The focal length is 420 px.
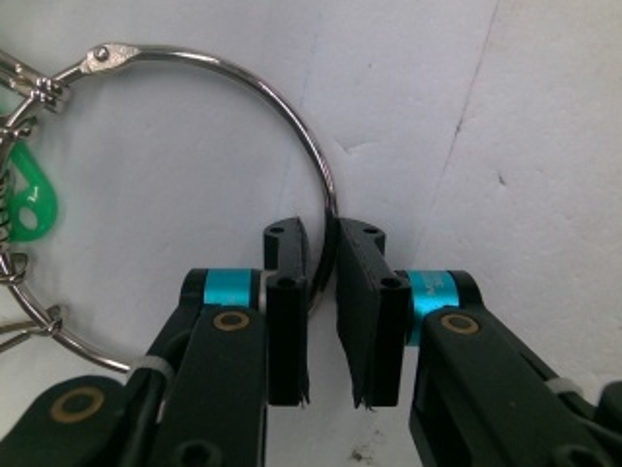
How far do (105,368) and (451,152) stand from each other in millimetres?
109

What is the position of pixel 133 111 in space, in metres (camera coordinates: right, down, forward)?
(-0.043, -0.029, 0.098)

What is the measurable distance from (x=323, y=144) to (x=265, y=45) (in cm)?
2.6

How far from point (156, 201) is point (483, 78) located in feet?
0.27

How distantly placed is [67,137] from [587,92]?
121 millimetres

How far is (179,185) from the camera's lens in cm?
10.2

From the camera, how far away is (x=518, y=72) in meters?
0.10

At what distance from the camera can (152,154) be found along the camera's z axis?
0.328ft

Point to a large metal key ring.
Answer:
(280,109)

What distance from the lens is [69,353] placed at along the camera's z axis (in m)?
0.12

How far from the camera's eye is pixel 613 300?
10.9 centimetres

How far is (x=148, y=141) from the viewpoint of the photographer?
0.326ft

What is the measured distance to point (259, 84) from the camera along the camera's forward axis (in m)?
0.09

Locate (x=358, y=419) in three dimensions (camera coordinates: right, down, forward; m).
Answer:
(0.013, 0.052, 0.119)

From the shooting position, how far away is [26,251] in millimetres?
107

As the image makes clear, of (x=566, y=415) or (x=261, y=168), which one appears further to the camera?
(x=261, y=168)

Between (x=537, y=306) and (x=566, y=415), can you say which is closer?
(x=566, y=415)
